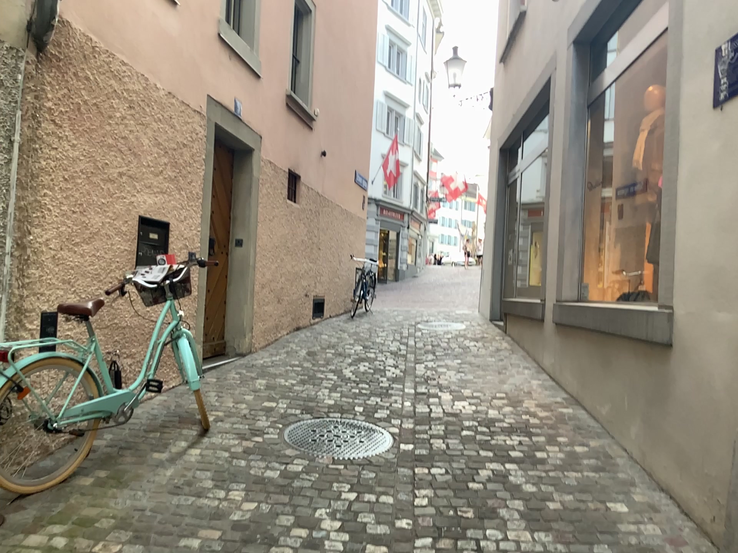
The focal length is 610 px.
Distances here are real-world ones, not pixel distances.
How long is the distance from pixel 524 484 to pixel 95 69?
3335 mm

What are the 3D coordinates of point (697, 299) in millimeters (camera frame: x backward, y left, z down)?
(-2914, -1589, 108)

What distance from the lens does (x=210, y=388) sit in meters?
4.85

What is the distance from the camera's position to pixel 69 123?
3350mm

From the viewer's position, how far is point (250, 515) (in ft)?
9.01

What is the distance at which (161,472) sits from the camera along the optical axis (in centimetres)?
314

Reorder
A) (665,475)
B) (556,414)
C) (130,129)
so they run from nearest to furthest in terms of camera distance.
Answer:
(665,475), (130,129), (556,414)

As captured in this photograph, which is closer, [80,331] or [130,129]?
[80,331]

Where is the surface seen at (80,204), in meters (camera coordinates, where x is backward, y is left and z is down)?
(-3.50, 1.61, -0.41)

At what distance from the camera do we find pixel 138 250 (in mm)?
4082

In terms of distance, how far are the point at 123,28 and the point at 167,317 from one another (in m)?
1.83

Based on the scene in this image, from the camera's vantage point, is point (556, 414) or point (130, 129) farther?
point (556, 414)

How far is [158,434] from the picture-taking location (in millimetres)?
3650

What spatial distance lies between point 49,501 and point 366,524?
1419mm

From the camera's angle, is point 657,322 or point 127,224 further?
point 127,224

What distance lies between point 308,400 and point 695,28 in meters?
3.39

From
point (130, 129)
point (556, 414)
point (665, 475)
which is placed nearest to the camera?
point (665, 475)

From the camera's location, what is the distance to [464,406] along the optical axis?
4645 mm

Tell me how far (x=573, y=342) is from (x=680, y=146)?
2.13 meters

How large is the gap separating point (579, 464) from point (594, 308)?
132 cm

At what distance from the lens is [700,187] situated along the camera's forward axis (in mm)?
2953

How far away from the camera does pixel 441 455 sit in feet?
11.9

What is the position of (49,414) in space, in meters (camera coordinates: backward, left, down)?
(-3.00, 1.54, 0.68)
